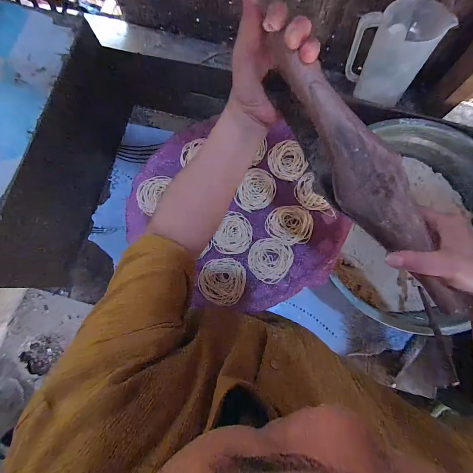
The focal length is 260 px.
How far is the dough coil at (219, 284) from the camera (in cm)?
42.0
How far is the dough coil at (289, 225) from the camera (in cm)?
43.9
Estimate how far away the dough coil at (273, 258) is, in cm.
43.1
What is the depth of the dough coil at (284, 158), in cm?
46.4
